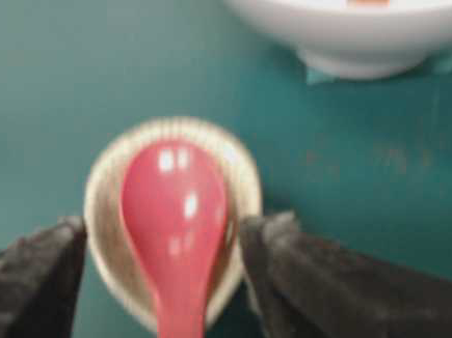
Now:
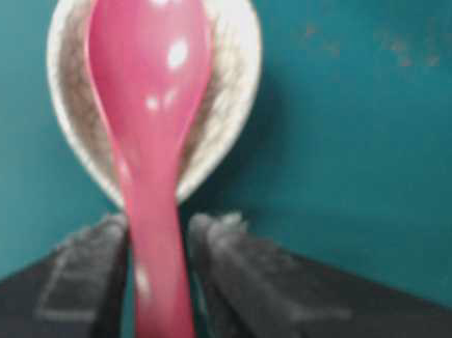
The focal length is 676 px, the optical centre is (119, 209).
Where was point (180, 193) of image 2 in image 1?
[209, 318]
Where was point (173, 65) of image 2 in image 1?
[188, 216]
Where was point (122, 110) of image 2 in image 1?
[150, 258]
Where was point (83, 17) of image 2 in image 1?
[111, 192]
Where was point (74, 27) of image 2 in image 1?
[104, 200]
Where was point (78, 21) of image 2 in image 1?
[107, 194]
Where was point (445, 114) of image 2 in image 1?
[447, 206]
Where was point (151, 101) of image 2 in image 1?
[173, 246]
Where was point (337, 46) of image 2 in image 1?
[337, 167]
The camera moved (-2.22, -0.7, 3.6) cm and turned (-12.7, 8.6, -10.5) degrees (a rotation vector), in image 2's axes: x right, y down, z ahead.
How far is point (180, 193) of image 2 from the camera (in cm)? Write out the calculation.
Same point in image 1: (209, 318)
Lens distortion: small
Without the rotation = (209, 318) rotated by (12.7, -8.6, 10.5) degrees = (99, 173)
Disparity in x = 99 - 180 = -81 px
Pixels from centre = 99 - 119 = -20 px
Depth = (focal length * move right - pixels from centre * move ahead) / disparity = (676 * (-2.22) - (-20) * 3.6) / (-81) = (-1500.72 - (-72)) / (-81) = -1428.72 / (-81) = 17.6 cm
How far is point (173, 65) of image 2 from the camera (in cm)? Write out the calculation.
Same point in image 1: (188, 216)
Lens distortion: small
Without the rotation = (188, 216) rotated by (12.7, -8.6, 10.5) degrees = (98, 68)
Disparity in x = 98 - 173 = -75 px
Pixels from centre = 98 - 119 = -21 px
Depth = (focal length * move right - pixels from centre * move ahead) / disparity = (676 * (-2.22) - (-21) * 3.6) / (-75) = (-1500.72 - (-75.6)) / (-75) = -1425.12 / (-75) = 19.0 cm
